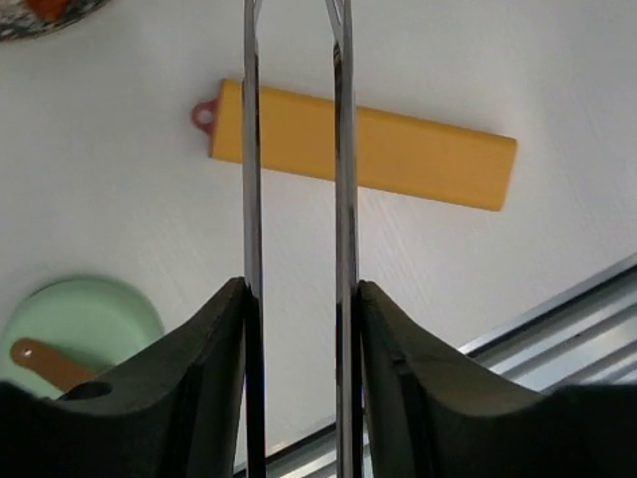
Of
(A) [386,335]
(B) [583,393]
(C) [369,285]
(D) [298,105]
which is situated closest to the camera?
(B) [583,393]

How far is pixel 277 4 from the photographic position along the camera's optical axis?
1.110 ft

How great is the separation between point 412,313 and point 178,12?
0.264 meters

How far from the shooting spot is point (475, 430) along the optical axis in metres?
0.049

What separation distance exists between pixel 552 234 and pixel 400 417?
351 millimetres

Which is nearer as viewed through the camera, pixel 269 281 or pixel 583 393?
pixel 583 393

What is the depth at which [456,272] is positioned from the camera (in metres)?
0.391

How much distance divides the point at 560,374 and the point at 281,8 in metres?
0.345

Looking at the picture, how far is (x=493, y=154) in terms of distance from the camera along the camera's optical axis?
34.9 centimetres

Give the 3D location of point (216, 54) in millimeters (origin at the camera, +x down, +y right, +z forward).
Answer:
(-121, -67, 340)

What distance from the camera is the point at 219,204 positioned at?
0.359m

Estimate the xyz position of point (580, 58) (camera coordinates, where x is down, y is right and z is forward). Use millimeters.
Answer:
(-129, 187, 371)

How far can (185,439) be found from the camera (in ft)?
0.234

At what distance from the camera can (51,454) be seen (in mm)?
42

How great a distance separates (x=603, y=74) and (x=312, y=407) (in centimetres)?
32.3

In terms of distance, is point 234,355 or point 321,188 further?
point 321,188

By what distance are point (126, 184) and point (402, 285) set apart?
0.206 meters

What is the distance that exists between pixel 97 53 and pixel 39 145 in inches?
2.79

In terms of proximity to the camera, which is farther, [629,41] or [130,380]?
[629,41]

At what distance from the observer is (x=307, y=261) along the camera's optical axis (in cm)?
37.5

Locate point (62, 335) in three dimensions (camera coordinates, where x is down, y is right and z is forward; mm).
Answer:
(63, -167, 341)

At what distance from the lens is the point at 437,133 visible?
342 millimetres

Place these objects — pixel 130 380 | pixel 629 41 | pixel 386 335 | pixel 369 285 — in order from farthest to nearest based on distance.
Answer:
pixel 629 41
pixel 369 285
pixel 386 335
pixel 130 380
